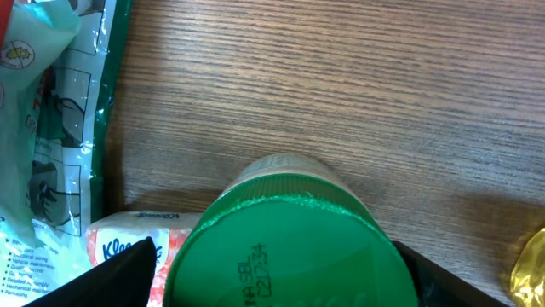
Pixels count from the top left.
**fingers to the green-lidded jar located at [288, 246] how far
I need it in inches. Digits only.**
1.2

